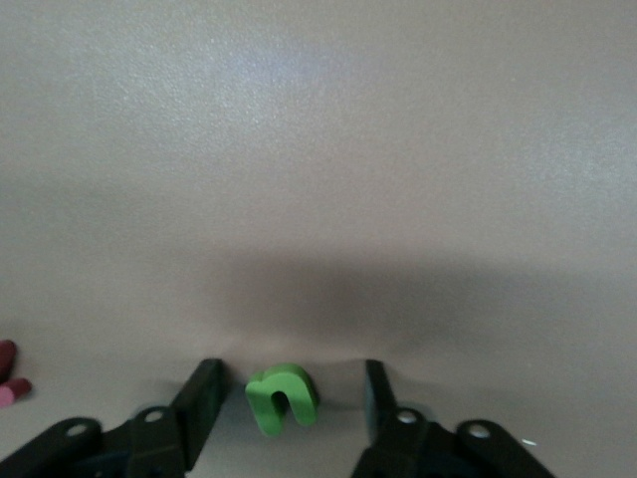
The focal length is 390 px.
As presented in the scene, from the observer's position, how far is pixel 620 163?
143 mm

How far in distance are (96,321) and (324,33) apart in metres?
0.140

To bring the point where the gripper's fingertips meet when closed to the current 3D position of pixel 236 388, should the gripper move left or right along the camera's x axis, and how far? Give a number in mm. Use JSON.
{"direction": "left", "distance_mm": 23}

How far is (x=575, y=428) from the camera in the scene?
0.512 ft

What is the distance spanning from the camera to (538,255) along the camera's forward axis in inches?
5.80

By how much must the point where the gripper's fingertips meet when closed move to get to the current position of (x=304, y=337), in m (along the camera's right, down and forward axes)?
(0.004, -0.022, -0.013)

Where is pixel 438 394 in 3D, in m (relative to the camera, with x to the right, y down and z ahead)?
(0.047, 0.062, 0.154)

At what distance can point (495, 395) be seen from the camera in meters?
0.154

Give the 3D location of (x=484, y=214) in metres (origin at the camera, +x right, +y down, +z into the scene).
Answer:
(0.062, -0.010, 0.145)

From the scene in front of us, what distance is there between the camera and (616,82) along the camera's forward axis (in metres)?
0.140

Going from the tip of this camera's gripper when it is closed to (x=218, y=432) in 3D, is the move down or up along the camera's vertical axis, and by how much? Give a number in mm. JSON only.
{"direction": "down", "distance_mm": 19}

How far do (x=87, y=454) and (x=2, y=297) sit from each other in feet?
0.284

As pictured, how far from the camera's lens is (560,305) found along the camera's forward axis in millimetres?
150

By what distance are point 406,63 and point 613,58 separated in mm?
75

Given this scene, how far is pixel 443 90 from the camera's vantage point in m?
0.140

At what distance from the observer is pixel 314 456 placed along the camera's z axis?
0.157 metres

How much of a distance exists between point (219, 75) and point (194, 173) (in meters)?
0.037

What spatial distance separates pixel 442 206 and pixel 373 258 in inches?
1.27

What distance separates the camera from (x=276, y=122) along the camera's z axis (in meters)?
0.141

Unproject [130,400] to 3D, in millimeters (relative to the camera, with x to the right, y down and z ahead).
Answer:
(-77, 65, 154)

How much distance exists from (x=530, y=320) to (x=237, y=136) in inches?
5.24

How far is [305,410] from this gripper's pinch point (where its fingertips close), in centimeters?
1.8
